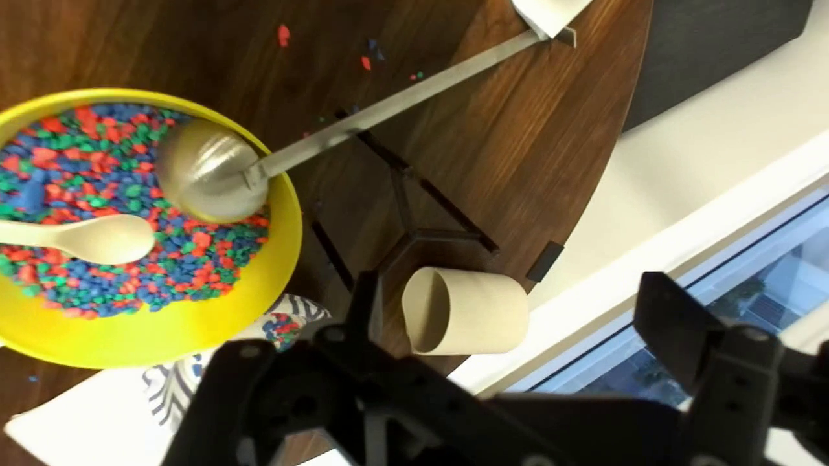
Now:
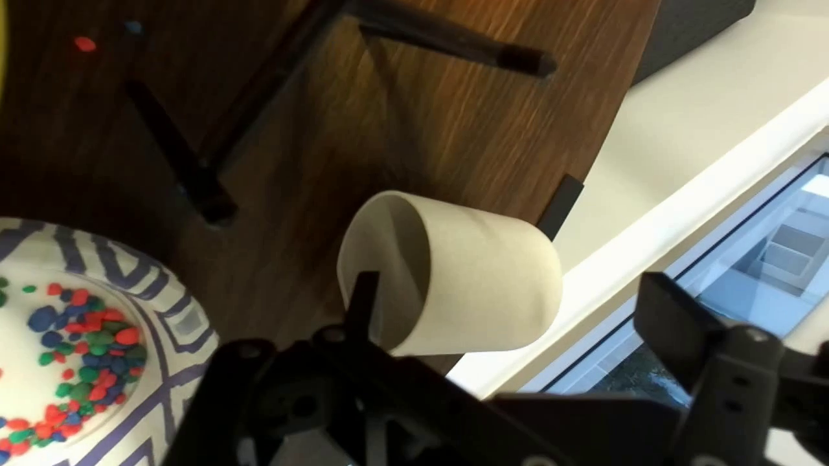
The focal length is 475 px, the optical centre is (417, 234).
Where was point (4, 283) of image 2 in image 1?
hidden
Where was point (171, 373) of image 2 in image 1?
hidden
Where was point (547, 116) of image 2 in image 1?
[535, 211]
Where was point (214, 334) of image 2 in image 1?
hidden
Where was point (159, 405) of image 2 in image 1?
hidden
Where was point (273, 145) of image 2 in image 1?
[373, 243]
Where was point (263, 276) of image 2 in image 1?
hidden
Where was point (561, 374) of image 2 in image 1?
[572, 362]
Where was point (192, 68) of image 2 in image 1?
[340, 215]
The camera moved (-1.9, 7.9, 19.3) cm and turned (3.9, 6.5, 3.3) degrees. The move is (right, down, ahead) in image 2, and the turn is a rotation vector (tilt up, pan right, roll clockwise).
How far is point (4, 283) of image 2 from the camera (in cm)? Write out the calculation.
Match in image 1: hidden, so can't triangulate
Estimated depth ≈ 17.3 cm
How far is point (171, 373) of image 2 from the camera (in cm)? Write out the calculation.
Match in image 1: hidden, so can't triangulate
Estimated depth ≈ 20.6 cm
